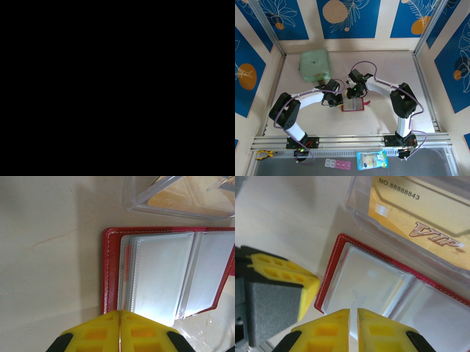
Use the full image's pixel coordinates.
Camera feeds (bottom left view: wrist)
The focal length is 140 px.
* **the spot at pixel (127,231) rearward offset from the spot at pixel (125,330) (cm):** 2.9
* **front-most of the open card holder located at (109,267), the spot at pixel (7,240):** spot at pixel (7,240)
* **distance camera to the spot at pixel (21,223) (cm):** 7.1
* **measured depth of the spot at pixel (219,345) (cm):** 27.8
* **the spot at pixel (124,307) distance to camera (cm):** 11.1
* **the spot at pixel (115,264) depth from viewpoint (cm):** 9.7
